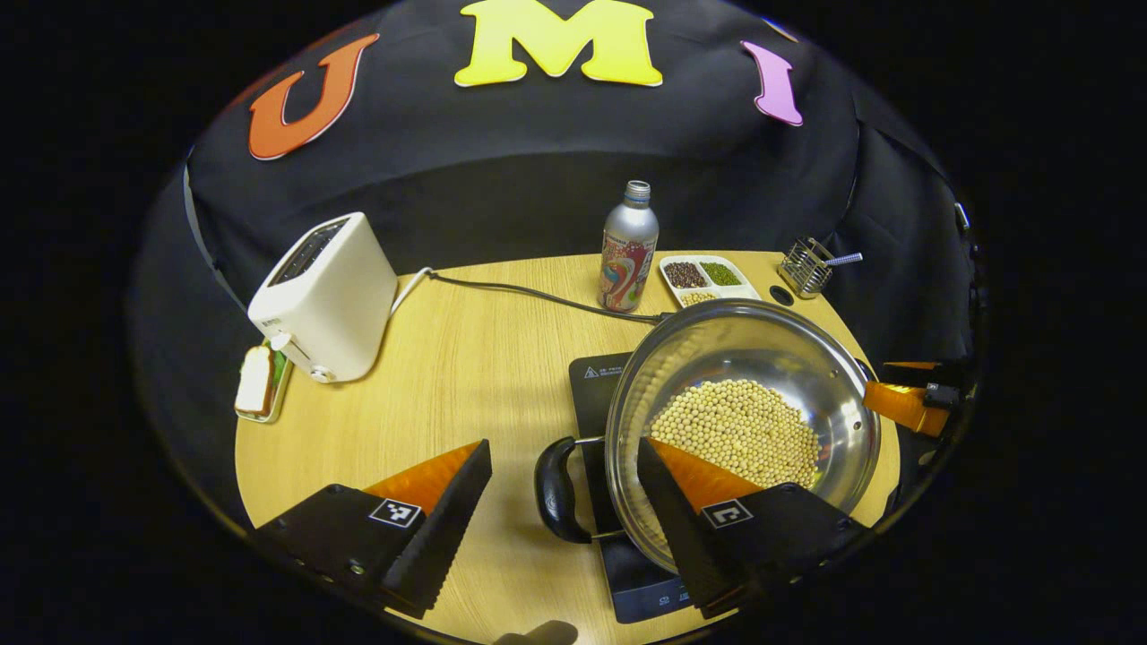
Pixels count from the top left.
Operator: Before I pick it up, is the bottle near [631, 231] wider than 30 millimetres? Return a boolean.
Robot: true
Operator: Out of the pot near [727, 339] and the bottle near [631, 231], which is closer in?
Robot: the pot
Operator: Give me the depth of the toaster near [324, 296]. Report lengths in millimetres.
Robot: 212 millimetres
